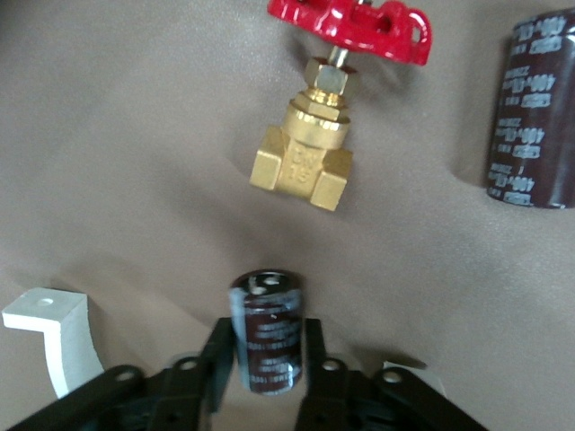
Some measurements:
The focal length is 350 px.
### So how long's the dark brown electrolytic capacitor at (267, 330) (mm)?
52 mm

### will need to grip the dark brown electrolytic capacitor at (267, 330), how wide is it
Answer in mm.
28 mm

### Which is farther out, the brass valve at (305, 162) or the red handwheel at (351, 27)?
the brass valve

